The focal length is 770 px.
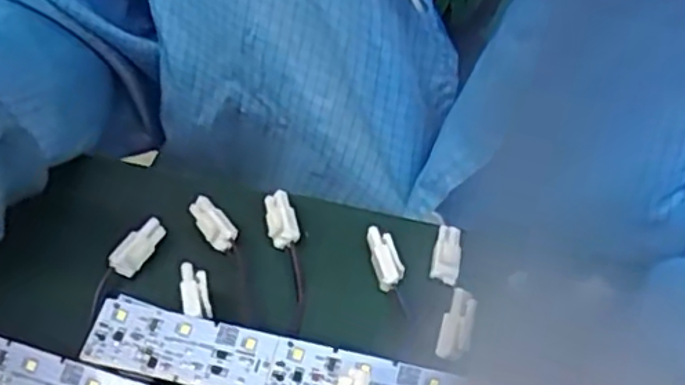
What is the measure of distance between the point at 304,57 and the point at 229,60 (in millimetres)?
39

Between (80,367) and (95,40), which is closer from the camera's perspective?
(80,367)

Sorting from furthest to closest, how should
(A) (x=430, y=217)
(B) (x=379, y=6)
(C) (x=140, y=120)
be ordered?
1. (C) (x=140, y=120)
2. (A) (x=430, y=217)
3. (B) (x=379, y=6)

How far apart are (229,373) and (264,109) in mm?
147

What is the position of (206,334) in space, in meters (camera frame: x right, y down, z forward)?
(-0.048, 0.050, 0.269)

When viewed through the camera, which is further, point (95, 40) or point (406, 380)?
point (95, 40)

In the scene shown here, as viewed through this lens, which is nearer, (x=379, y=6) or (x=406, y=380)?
(x=406, y=380)

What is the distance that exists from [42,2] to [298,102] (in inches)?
4.87

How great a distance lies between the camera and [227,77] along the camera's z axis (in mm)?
363

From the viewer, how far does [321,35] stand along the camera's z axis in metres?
0.328

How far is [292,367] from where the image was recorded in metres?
0.261

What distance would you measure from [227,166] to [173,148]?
3.2 centimetres

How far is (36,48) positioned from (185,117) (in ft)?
0.273

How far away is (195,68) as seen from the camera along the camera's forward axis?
0.370 metres

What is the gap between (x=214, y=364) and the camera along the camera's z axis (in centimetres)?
26.2

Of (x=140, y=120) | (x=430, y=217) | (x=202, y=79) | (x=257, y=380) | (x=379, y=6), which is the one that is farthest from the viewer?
(x=140, y=120)

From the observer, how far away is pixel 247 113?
0.374m

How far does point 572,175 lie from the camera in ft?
1.049

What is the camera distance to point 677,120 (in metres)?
0.298

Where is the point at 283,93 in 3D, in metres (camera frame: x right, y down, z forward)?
(-0.027, -0.046, 0.355)

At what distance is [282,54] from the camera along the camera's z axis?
0.342 meters

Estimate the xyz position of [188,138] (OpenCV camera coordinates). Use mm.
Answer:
(-80, -28, 403)

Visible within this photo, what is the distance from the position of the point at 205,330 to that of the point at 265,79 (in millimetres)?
131
